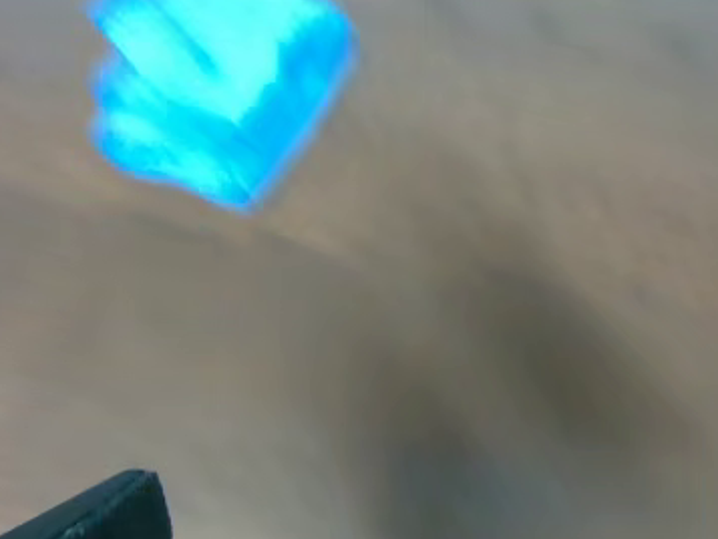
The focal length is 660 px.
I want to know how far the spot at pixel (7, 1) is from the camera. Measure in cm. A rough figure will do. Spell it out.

Fifty centimetres

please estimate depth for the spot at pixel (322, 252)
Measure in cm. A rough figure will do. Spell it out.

Thirty-nine centimetres

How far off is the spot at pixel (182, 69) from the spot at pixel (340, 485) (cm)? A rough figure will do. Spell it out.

Twenty-five centimetres

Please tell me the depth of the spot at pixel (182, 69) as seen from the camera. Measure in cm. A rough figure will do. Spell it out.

Forty centimetres

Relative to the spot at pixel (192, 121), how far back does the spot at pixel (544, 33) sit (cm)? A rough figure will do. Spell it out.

Nine centimetres

